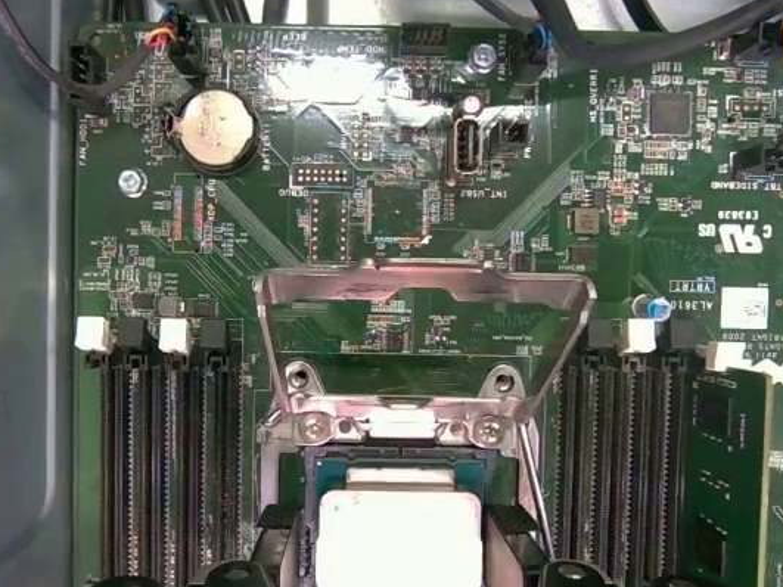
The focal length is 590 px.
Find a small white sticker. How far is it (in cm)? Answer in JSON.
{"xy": [743, 304], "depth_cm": 16.1}
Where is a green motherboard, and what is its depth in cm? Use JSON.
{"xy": [673, 183], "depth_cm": 16.1}
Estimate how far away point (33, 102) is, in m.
0.144
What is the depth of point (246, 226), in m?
0.161
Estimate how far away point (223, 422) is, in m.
0.160
